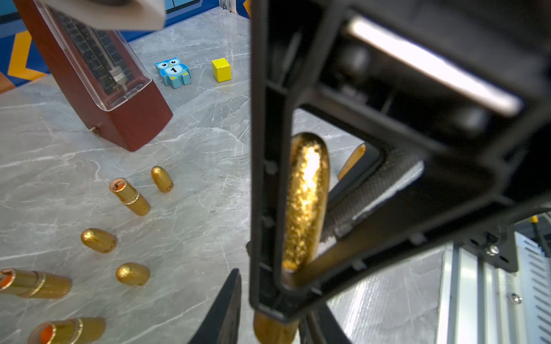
Who is nearer to the camera, the spot at (258, 328) or the spot at (223, 237)? Reply in plain English. -> Between the spot at (223, 237) and the spot at (258, 328), the nearer to the camera turns out to be the spot at (258, 328).
Measure how far the spot at (71, 316) and the spot at (223, 237) are from each other. (in cm) Roughly is fine. Reply in plain English. -> distance from the spot at (71, 316) to the spot at (223, 237) is roughly 15 centimetres
Where along the depth axis is the spot at (236, 248), counting from the camera? (in cm) Roughly is fine. Reply in plain English. -> The spot at (236, 248) has a depth from the camera of 24 centimetres.
Camera-to-spot at (71, 316) range? (in cm) Roughly is fine. Reply in plain English. -> The z-distance from the camera to the spot at (71, 316) is 19 centimetres.
Distance, the spot at (439, 252) to the spot at (81, 175)? (in cm) Roughly is fine. Reply in plain English. -> The estimated distance from the spot at (81, 175) to the spot at (439, 252) is 50 centimetres.
Compute the depth of the spot at (81, 175) in camera coordinates. (in cm) Roughly is fine. Reply in plain English. -> The spot at (81, 175) appears at a camera distance of 27 centimetres.
Distance of the spot at (137, 233) relative to the spot at (236, 248)? (in cm) Roughly is fine. Reply in plain English. -> The spot at (137, 233) lies at a distance from the spot at (236, 248) of about 12 centimetres.
What's the distance to the spot at (439, 252) from the camera position? (in cm) Roughly is fine. Reply in plain English. -> Measured from the camera, the spot at (439, 252) is 26 centimetres away.
